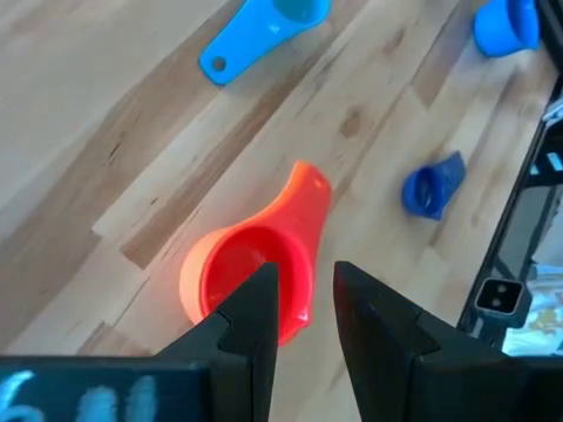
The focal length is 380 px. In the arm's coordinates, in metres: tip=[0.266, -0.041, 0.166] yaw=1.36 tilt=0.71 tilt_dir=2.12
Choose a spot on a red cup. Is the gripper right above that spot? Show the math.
Red cup: pixel (277, 236)
Going straight down, the gripper lands at: (154, 269)
Error right in the image ≈ 0.065 m
Error up in the image ≈ 0.021 m
Image right, in the arm's axes = (cos(yaw), sin(yaw)) = (cos(1.36), sin(1.36)) = (0.209, 0.978)
Image up, in the arm's axes = (-sin(yaw), cos(yaw)) = (-0.978, 0.209)
Move = error right × image right + error up × image up = 0.065 × (0.209, 0.978) + 0.021 × (-0.978, 0.209) = (-0.007, 0.068) m
Target = tip + move = (0.266, -0.041) + (-0.007, 0.068) = (0.259, 0.027) m
Length of the move = √((-0.007)² + 0.068²) = 0.068 m
Lined up (within 0.02 m)? 0.068 ≥ 0.02, so no
